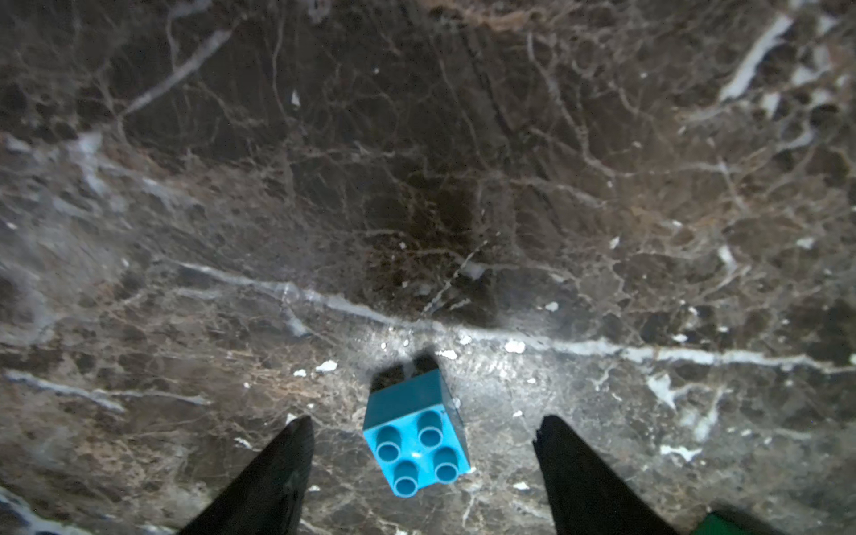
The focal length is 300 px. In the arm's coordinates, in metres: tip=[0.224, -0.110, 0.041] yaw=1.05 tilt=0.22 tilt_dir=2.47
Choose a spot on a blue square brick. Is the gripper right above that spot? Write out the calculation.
Blue square brick: pixel (411, 424)
Where the gripper would land: (419, 398)
Error right in the picture ~ -0.003 m
Error up in the picture ~ -0.007 m
Picture right, in the arm's axes = (cos(yaw), sin(yaw)) = (cos(1.05), sin(1.05)) = (0.498, 0.867)
Picture up, in the arm's axes = (-sin(yaw), cos(yaw)) = (-0.867, 0.498)
Move = error right * picture right + error up * picture up = -0.003 * (0.498, 0.867) + (-0.007) * (-0.867, 0.498) = (0.005, -0.006) m
Goal = tip + move = (0.224, -0.110) + (0.005, -0.006) = (0.229, -0.116) m
Distance to move = sqrt(0.005**2 + (-0.006)**2) = 0.008 m
Lined up (within 0.02 m)? 0.008 < 0.02, so yes
